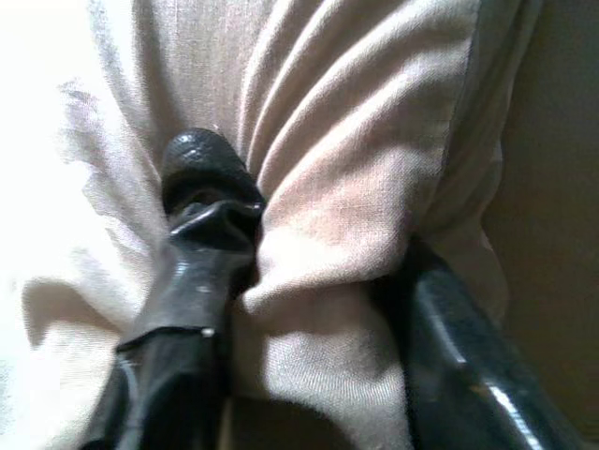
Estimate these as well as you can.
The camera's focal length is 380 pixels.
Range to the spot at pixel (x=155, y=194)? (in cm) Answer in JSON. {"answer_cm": 10}
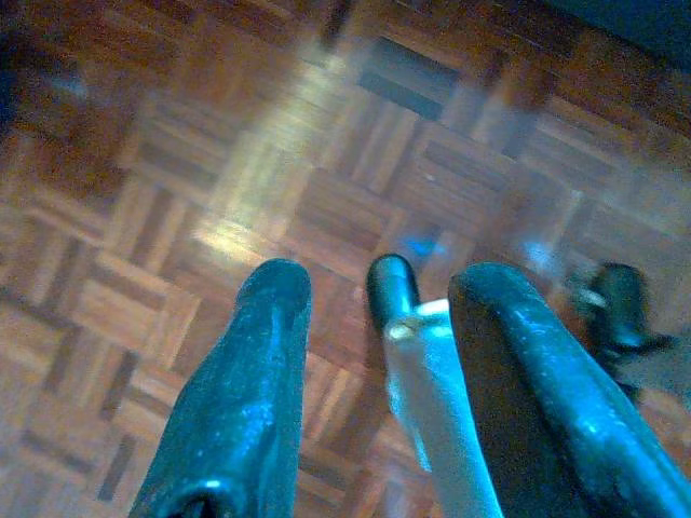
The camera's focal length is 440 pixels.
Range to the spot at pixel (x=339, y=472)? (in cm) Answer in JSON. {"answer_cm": 67}
